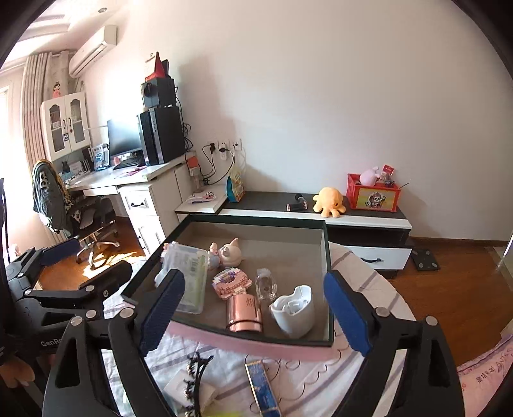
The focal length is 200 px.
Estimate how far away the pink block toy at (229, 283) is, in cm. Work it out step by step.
Actual size ≈ 5.1 cm
Edge pixels: (215, 292), (246, 274)
Size in the image = √((246 − 215)² + (292 − 274)²) = 36 px
Depth = focal length × actual size ÷ size in the image = 200 × 5.1 ÷ 36 = 28.3 cm
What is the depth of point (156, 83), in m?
0.906
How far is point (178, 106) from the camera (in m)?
1.200
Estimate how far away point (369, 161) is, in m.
1.111
